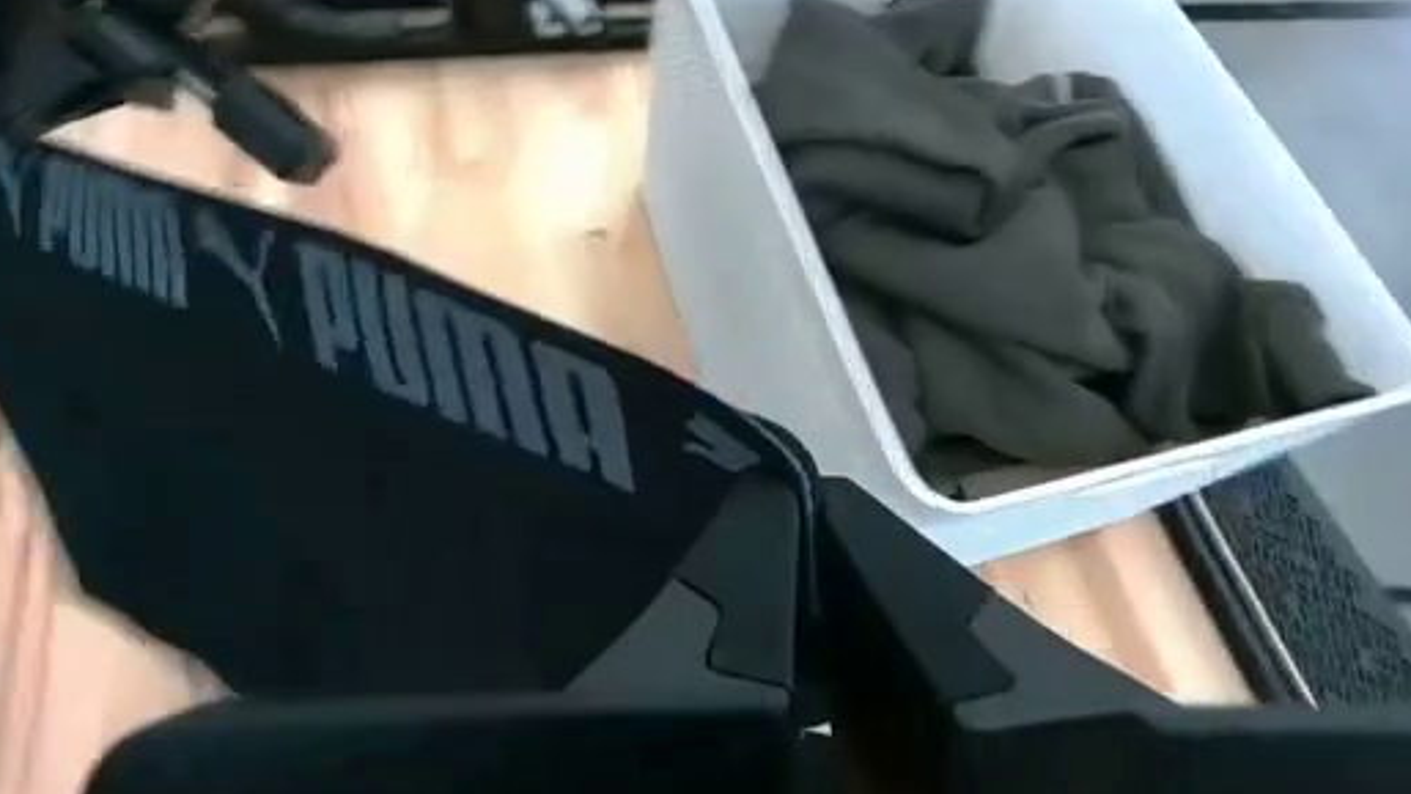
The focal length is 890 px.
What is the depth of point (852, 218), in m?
0.46
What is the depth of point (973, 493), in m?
0.45
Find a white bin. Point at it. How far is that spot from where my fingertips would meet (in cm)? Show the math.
Where the fingertips would meet: at (803, 508), depth ~ 10.9 cm
White bin: at (1085, 17), depth ~ 59.3 cm
Forward = object depth - fingertip depth = 59.3 - 10.9 = 48.4 cm
Right of the fingertips ~ 23.7 cm
Down from the fingertips ~ -24.6 cm
Distance = sqrt(forward**2 + right**2 + down**2) = sqrt(48.4**2 + 23.7**2 + (-24.6)**2) = 59.2 cm
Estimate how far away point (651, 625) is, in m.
0.07
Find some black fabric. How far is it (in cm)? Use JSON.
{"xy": [1074, 339], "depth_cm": 42.9}
